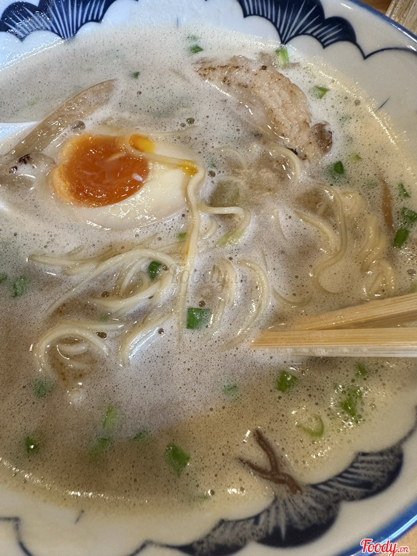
1. Quick one: how much further out is the soft-boiled egg half at (123, 178) than the chopped green onion at (176, 458), in cm?
~3.2 cm
2. What's nearer the camera in this picture, the orange egg yolk at (98, 171) or the surface at (106, 64)?
The orange egg yolk at (98, 171)
3. Is the camera more than 40 cm away from the surface at (368, 128)? (yes/no)
No
4. What's the depth to the pork chashu slice at (270, 103), in cm?
~19.0 cm
5. From this vantage point, how far off is the surface at (20, 249), in cm?
~17.7 cm
6. Report the depth value at the surface at (335, 195). Answer in cm.
~18.0 cm
